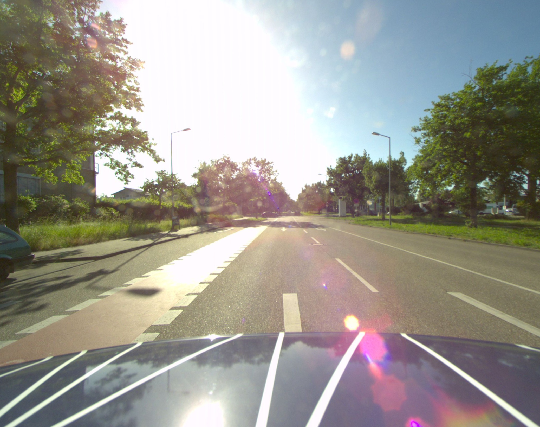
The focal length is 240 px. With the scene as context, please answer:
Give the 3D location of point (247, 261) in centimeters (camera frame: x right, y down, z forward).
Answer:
(-72, 161, 803)

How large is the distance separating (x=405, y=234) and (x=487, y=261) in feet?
30.1

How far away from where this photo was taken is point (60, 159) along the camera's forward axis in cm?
1255

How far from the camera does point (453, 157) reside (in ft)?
43.3

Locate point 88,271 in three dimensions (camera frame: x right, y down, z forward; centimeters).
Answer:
(-570, 182, 782)

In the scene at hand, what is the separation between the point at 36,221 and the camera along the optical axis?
1843cm

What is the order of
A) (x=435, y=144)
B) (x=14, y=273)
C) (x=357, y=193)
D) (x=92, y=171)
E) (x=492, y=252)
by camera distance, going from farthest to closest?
(x=357, y=193) → (x=92, y=171) → (x=435, y=144) → (x=492, y=252) → (x=14, y=273)

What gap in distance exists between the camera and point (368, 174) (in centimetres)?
2730

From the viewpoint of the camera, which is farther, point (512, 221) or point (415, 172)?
point (512, 221)

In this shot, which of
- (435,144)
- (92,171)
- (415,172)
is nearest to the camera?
(435,144)

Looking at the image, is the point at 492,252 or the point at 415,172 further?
the point at 415,172

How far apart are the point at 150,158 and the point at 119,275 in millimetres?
10518

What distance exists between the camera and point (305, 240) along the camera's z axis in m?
12.8

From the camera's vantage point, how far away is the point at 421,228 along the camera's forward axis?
58.6ft

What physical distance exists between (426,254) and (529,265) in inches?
109

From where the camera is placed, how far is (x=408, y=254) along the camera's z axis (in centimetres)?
878

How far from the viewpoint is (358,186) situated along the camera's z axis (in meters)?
42.2

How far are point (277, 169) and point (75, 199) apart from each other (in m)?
26.3

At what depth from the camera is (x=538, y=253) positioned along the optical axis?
8.50m

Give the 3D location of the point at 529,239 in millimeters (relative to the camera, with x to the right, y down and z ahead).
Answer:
(12098, 1196, 10314)

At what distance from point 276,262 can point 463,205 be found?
28882mm

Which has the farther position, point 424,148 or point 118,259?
point 424,148

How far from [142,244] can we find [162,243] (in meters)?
0.95
